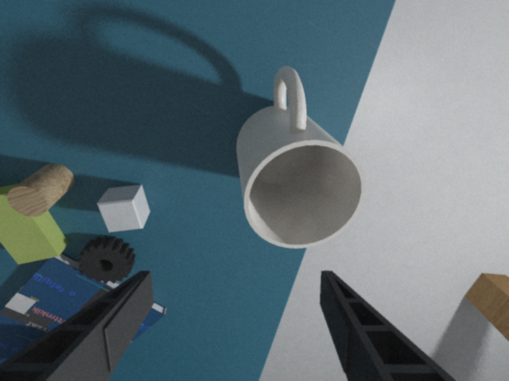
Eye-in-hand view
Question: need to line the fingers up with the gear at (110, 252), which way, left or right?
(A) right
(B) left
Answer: B

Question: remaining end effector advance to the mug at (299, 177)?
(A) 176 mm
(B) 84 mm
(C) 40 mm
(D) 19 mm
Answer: A

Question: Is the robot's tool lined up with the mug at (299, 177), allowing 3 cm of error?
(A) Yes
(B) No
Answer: B

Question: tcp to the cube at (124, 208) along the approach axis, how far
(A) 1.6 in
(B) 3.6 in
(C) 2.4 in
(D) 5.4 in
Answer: D

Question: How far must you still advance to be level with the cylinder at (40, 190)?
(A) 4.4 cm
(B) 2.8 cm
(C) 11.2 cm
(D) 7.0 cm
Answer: C

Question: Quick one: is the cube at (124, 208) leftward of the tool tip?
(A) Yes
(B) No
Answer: A

